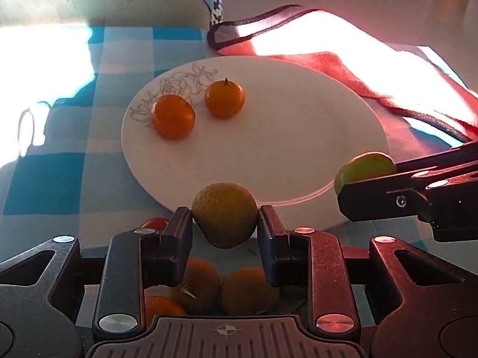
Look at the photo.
**Not the length, the width: how wide is the dull yellow-brown fruit at <225, 209>?**
approximately 24 millimeters

**I'd like the distance from the camera to the dull yellow-brown fruit at <225, 209>.**
approximately 139 millimeters

**I need to know which of the green fruit at <371, 165> and the white plate at <300, 124> is farther from the camera.**
the white plate

**What's the straight distance from the white plate at <300, 124> over to the green fruit at <371, 165>?**
approximately 125 millimeters

